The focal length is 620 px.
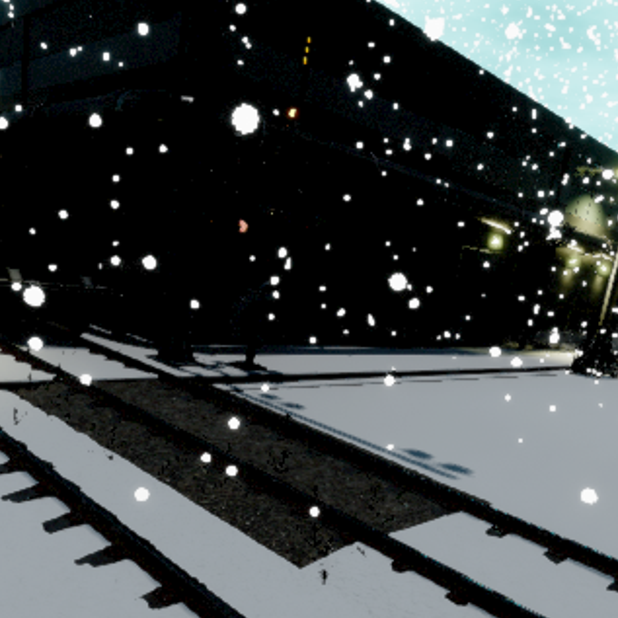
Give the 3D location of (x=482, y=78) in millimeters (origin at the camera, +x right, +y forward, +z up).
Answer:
(6619, 25984, 8535)

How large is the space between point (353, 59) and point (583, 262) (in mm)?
21538

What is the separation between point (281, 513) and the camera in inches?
283

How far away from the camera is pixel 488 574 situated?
21.1 feet

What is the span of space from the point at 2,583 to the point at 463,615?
4032 mm

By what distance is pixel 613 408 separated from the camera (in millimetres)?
19863

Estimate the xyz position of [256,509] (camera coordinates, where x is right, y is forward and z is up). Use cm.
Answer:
(-64, 725, -247)

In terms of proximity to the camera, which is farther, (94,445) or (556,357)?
(556,357)

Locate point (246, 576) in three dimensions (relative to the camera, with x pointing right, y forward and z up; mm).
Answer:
(-585, 5494, -2516)

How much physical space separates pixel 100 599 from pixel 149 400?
6.74 metres

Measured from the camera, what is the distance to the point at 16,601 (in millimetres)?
4535

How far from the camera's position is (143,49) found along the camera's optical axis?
61.6 ft

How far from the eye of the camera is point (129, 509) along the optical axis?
6.46 meters

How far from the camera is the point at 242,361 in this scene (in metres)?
16.5

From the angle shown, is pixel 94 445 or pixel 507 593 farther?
pixel 94 445

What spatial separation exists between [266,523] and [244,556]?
1.02 meters

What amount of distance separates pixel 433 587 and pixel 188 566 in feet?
7.94

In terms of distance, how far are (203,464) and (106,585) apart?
3481 mm

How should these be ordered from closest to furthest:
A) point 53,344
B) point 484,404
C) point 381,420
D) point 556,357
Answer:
point 381,420 < point 53,344 < point 484,404 < point 556,357

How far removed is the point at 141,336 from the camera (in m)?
18.2

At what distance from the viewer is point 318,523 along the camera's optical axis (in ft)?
23.2

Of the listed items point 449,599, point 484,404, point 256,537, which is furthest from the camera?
point 484,404

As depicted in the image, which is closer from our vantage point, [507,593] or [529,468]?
[507,593]
